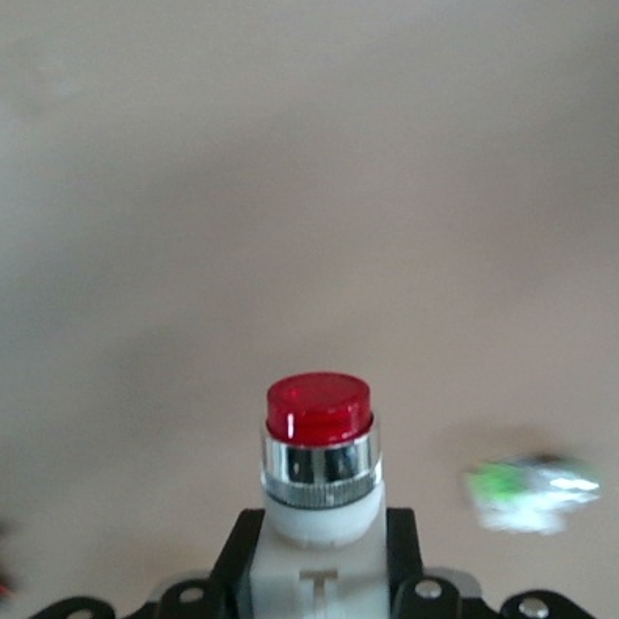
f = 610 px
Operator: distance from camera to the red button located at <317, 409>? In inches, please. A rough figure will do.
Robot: It's about 5 inches away.
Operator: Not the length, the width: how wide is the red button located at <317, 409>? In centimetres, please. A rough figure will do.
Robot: I'd say 2 centimetres.
